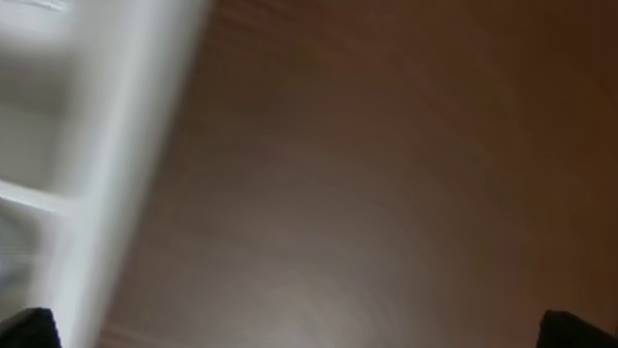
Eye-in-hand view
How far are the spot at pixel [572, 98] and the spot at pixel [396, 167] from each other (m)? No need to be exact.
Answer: 0.09 m
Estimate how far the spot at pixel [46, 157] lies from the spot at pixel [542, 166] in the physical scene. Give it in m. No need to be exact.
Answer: 0.23 m
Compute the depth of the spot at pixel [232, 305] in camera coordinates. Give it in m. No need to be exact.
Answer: 0.24 m
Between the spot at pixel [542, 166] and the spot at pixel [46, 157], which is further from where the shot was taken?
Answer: the spot at pixel [542, 166]
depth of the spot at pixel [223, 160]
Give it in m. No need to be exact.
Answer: 0.22 m
